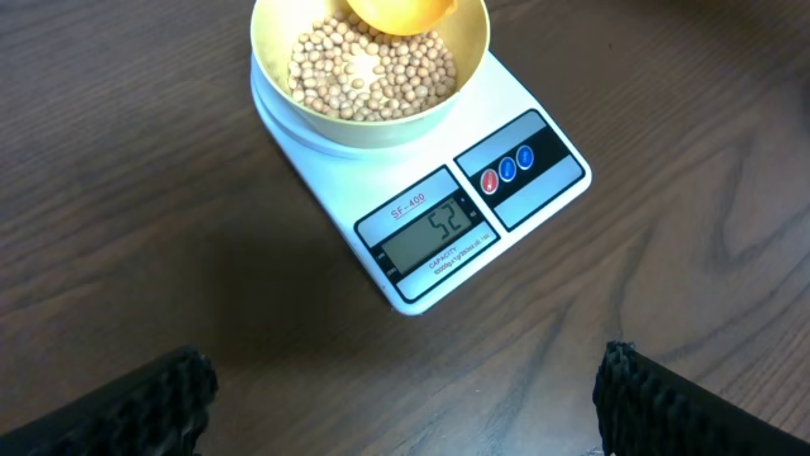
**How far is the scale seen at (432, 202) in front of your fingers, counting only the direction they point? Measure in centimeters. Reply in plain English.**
It's 15 centimeters.

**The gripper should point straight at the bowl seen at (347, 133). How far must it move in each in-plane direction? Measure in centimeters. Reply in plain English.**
Translate 3 centimeters left and 2 centimeters up.

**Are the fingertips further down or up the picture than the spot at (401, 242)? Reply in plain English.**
In the picture, the fingertips appear further down.

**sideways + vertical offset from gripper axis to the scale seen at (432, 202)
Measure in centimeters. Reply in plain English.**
Move the gripper 1 centimeter right and 2 centimeters down.

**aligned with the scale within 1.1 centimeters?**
nope

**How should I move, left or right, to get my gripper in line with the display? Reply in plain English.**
Confirmed: right.

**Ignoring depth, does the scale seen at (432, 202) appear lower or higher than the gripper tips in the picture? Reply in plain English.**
In the picture, the scale seen at (432, 202) appears higher than the gripper tips.

